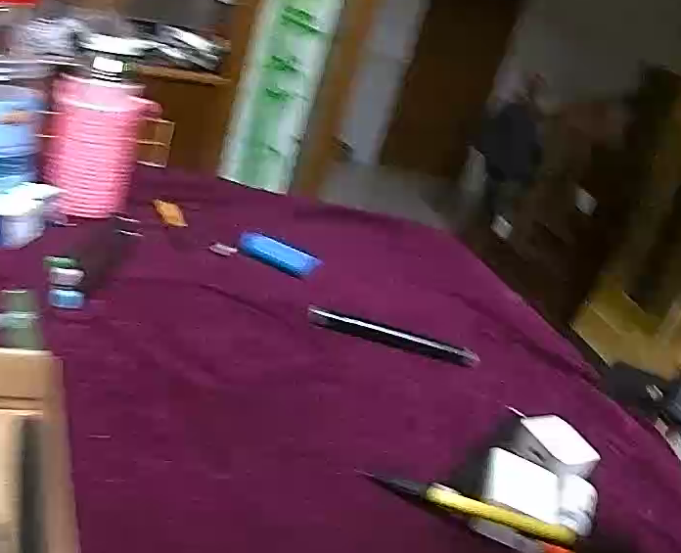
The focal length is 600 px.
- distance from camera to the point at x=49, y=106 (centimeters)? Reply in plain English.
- In this image, the depth of the point at x=49, y=106 is roughly 51cm.
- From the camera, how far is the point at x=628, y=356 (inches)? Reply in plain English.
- The camera is separated from the point at x=628, y=356 by 84in.
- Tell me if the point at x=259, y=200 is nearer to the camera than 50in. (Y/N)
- Y.
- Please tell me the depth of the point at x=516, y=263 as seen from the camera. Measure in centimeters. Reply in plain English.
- The distance between the lens and the point at x=516, y=263 is 320cm.
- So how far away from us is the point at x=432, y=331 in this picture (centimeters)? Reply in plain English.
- The range from the camera to the point at x=432, y=331 is 57cm.
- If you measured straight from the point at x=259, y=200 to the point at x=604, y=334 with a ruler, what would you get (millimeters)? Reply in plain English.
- Measured in 3D, the distance from the point at x=259, y=200 to the point at x=604, y=334 is 1921mm.
